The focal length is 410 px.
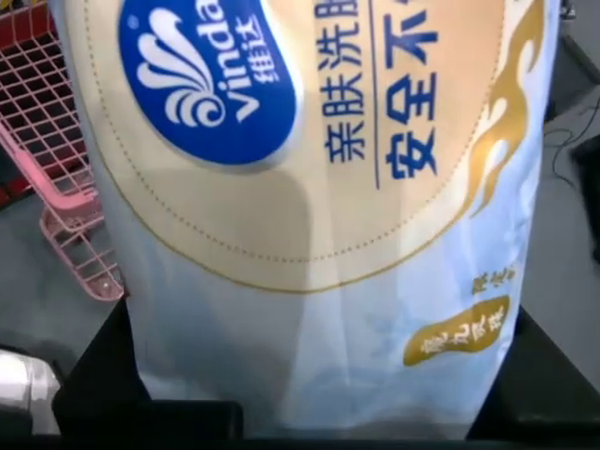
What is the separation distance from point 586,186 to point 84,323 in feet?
6.233

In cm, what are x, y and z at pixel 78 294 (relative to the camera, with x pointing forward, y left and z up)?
(102.2, 57.6, -18.0)

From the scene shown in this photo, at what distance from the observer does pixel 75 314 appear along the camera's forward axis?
1010mm

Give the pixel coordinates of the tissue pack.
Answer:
(311, 188)

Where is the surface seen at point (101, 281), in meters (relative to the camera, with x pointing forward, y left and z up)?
(1.014, 0.509, -0.145)

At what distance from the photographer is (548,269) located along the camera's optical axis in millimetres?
1579

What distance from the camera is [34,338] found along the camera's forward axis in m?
0.963

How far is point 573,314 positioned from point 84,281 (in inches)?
64.91

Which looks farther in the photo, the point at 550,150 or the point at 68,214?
the point at 550,150

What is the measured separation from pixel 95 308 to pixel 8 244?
0.268 meters

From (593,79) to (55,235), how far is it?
7.539 ft

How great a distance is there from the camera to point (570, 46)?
6.424ft

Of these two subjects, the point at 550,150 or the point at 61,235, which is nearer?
the point at 61,235

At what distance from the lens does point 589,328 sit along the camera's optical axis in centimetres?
158.3

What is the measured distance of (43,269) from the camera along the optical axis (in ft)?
3.279

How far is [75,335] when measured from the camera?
100.1 centimetres

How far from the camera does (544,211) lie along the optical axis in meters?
1.630
